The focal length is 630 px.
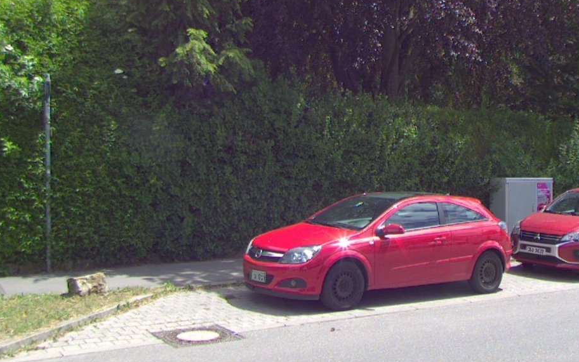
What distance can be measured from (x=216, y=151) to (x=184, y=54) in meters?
2.10

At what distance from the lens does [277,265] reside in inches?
305

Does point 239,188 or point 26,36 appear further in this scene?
point 239,188

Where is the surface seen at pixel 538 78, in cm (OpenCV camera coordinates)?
(787, -312, 1986)

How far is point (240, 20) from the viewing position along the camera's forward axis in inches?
449

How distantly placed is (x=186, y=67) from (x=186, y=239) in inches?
121

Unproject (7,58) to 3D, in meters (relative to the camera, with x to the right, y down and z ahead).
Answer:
(-4.56, -1.91, 9.99)

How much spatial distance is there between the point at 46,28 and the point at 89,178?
8.55 ft

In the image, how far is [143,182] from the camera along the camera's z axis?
35.4 ft

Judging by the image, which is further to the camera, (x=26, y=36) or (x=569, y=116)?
(x=569, y=116)

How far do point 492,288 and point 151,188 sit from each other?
5.79 m

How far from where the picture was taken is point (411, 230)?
8.50 meters

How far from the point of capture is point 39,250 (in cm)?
998

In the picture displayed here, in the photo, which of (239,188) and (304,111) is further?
(304,111)

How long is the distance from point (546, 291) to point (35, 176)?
7.85 metres

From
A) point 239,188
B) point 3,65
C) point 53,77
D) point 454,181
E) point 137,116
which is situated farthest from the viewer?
point 454,181

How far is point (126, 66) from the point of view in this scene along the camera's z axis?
36.5 feet

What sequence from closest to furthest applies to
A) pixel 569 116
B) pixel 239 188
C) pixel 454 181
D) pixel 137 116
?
pixel 137 116, pixel 239 188, pixel 454 181, pixel 569 116

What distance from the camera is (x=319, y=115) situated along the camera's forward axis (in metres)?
13.1

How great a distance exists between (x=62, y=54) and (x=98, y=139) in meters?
1.51

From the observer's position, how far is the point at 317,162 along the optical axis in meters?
12.7

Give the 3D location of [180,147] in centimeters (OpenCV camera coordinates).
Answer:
(-196, -58, 1119)

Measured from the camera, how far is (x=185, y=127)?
11.3 meters
